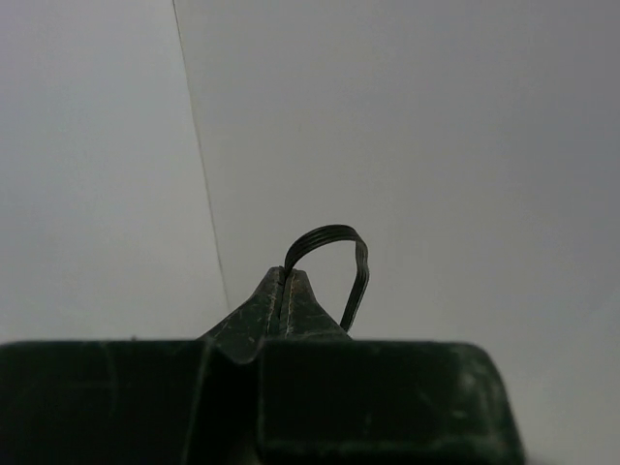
Input: Judging by depth only, is the spot at pixel x=586, y=342 nearer to the viewer than the spot at pixel x=21, y=251?
Output: No
Input: Let me know the depth of the spot at pixel x=199, y=76.
Output: 0.335 meters
Input: What's the as-the-crow-flies distance from the spot at pixel x=434, y=152 to the spot at pixel x=199, y=76?
Output: 0.212 meters
Input: Of the spot at pixel x=434, y=152 and the spot at pixel x=460, y=261, which one is farther from the camera?
Output: The spot at pixel x=460, y=261
